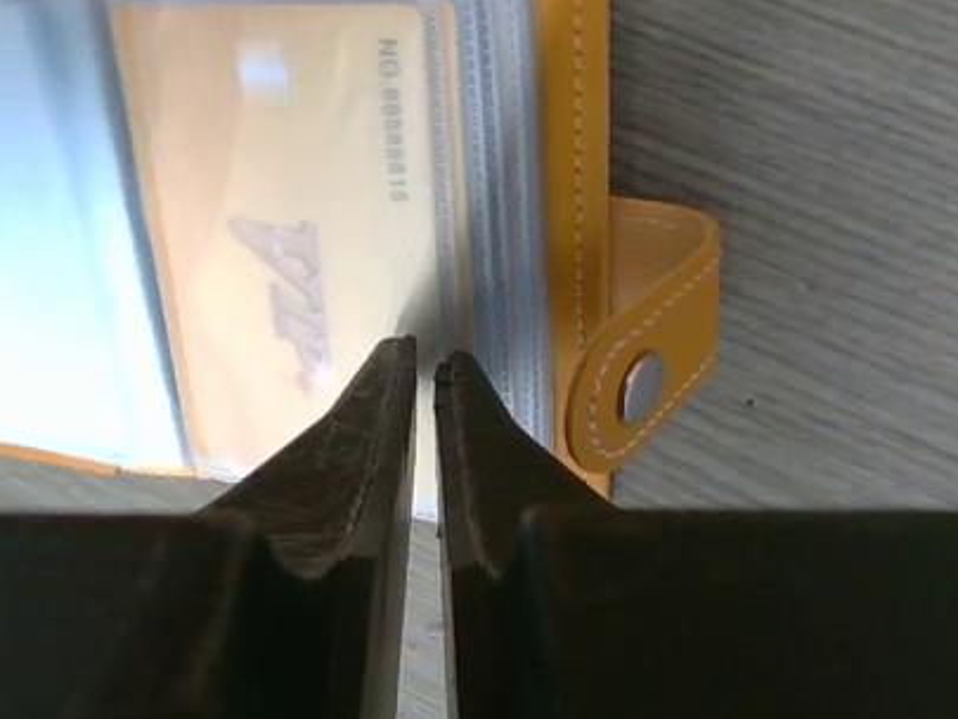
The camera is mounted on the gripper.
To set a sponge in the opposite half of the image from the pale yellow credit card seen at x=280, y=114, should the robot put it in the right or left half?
Right.
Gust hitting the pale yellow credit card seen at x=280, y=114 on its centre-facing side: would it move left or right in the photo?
Left.
